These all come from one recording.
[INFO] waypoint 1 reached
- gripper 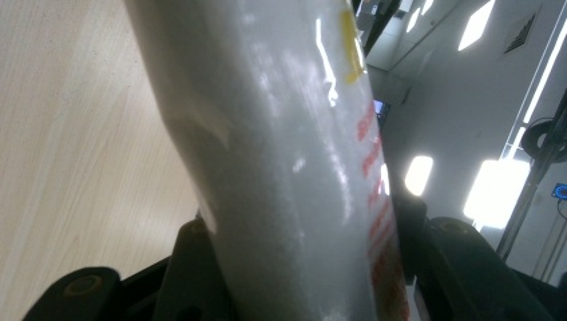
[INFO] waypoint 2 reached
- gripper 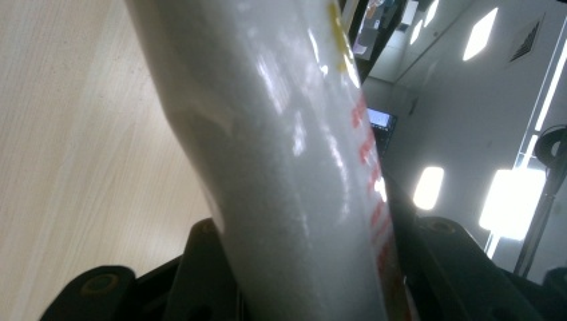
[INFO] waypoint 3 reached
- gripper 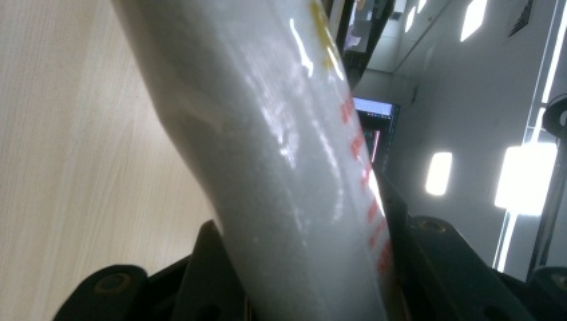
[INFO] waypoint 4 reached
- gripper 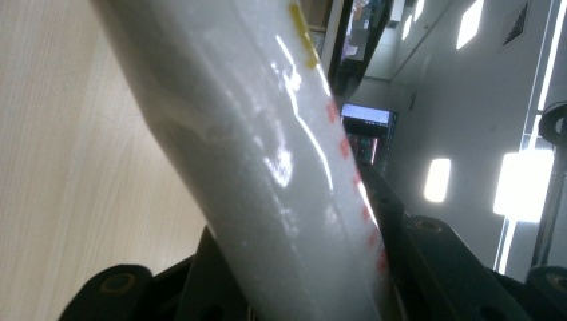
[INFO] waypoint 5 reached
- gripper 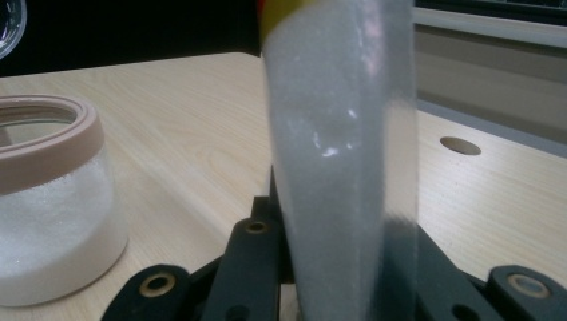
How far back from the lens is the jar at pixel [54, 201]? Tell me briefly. 13.4 cm, roughly.
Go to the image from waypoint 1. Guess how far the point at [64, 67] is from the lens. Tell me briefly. Roughly 20.0 cm from the viewpoint.
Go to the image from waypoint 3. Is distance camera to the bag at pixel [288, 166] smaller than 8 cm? yes
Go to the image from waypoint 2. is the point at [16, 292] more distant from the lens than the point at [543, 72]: no
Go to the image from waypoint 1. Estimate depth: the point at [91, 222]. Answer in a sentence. That's 28.6 cm.
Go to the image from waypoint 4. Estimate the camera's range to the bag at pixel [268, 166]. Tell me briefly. About 5.5 cm from the camera.
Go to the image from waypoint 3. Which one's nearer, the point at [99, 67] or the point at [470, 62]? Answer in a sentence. The point at [99, 67] is in front.
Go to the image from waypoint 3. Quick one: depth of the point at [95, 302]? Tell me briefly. Close to 5.6 cm.
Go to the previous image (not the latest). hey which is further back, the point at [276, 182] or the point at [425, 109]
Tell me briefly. the point at [425, 109]
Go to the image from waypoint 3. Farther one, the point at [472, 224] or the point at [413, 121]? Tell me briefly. Looks like the point at [413, 121].
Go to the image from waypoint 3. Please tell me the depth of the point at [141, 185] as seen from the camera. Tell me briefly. 34.7 cm from the camera.
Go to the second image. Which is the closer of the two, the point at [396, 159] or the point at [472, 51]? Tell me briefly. Going with the point at [472, 51].
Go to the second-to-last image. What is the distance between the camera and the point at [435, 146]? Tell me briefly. 355.8 cm or so.
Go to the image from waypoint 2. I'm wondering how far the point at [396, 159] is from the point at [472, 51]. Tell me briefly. Roughly 160.3 cm.
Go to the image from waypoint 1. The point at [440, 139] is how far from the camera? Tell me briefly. Somewhere near 320.9 cm.
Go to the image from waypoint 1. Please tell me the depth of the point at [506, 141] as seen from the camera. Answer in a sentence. Its depth is about 251.0 cm.
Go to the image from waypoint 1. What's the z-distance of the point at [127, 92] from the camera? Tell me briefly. 27.6 cm from the camera.
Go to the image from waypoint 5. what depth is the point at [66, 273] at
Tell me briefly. 15.5 cm or so.
